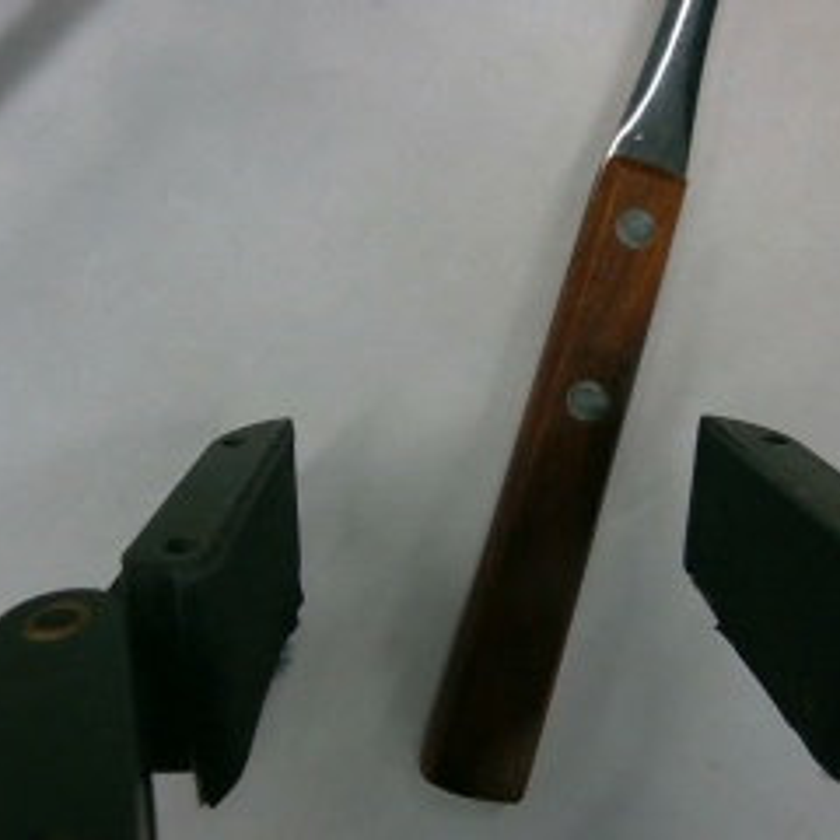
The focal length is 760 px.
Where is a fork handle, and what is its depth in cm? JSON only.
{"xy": [558, 474], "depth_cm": 9.9}
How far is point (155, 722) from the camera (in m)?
0.07
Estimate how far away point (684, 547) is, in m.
0.12
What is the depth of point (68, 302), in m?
0.12
